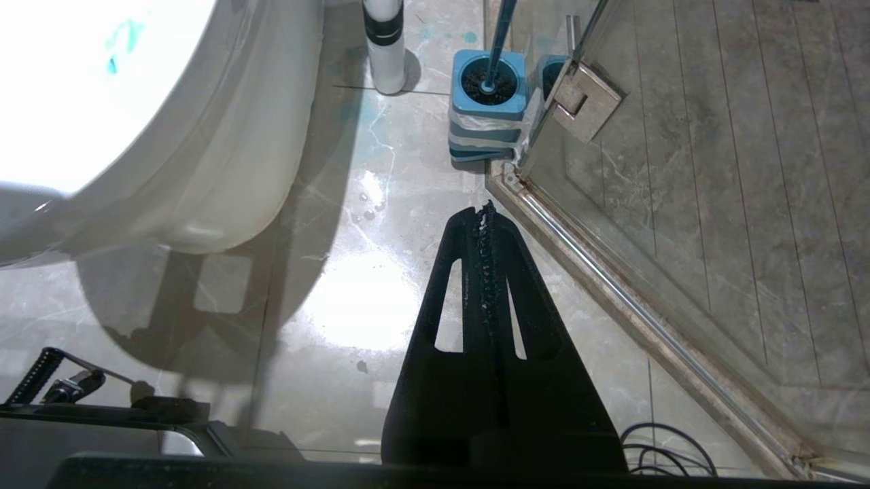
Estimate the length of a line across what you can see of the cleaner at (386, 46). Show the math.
Physical size ~ 5.5 cm
Edges: (367, 47), (403, 46)
Size in pixels = sqrt((403 - 367)**2 + (47 - 46)**2) = 36 px
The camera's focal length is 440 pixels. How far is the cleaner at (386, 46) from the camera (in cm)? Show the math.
Depth = focal length * physical size / size in pixels = 440 * 5.5 / 36 = 67.2 cm
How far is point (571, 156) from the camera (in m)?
0.547
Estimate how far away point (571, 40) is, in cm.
43.9
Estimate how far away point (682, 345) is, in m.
0.633
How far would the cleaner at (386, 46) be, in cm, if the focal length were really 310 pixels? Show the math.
Depth = focal length * physical size / size in pixels = 310 * 5.5 / 36 = 47.4 cm
